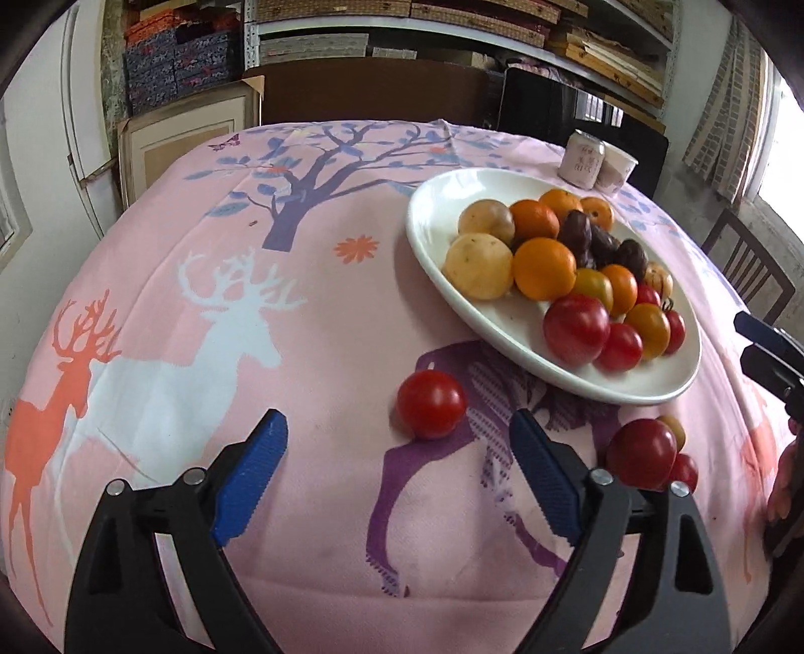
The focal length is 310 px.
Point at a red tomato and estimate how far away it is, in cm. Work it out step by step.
Location: (431, 403)
Edge pixels: (409, 376), (454, 428)
Apparent span = sqrt((454 - 409)^2 + (428 - 376)^2) = 69 px
True span ≈ 2.9 cm
Distance from the camera = focal length * true span / apparent span = 310 * 2.9 / 69 = 13.0 cm
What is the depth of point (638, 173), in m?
1.002
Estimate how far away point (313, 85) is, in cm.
80.5
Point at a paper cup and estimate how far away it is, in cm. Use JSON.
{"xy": [618, 166], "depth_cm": 35.5}
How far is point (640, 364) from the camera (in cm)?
16.3
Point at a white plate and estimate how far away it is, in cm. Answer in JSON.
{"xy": [509, 321], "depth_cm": 17.6}
